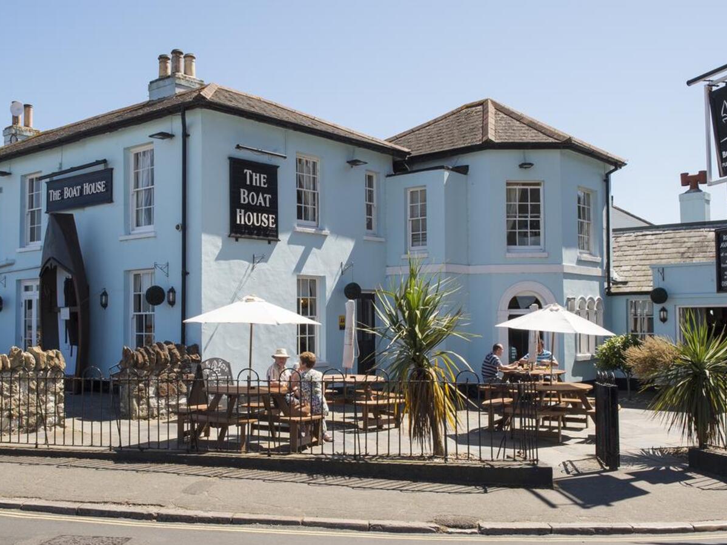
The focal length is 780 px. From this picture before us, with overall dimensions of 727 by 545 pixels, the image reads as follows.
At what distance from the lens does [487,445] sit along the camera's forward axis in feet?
40.3

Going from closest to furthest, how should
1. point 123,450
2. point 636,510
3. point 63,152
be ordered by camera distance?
point 636,510 < point 123,450 < point 63,152

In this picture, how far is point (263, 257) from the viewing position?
17578mm

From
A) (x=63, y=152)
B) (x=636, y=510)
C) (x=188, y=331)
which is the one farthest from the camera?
(x=63, y=152)

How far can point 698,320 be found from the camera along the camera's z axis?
70.5 feet

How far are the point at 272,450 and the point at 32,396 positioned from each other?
14.5ft

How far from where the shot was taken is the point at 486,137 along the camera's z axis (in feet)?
65.7

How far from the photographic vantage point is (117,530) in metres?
7.85

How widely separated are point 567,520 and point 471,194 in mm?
12965

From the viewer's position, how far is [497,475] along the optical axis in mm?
9748

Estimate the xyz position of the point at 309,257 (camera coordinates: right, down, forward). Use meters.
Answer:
(-1.31, -0.37, 18.71)

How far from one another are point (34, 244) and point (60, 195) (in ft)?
6.21

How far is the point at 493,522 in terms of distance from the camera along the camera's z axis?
8.28 m

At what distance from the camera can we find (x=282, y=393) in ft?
36.0

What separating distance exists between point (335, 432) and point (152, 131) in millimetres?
8201

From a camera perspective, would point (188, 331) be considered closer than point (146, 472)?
No

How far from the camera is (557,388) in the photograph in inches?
506

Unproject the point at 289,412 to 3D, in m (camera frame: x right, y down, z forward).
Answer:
(-1.05, 1.96, 10.87)

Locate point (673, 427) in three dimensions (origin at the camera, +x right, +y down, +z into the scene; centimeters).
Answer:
(584, 292, 1489)

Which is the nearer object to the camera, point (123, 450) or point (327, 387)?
point (123, 450)

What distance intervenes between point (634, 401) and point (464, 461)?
10694mm

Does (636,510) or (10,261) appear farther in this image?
(10,261)

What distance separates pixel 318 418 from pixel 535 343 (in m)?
8.08
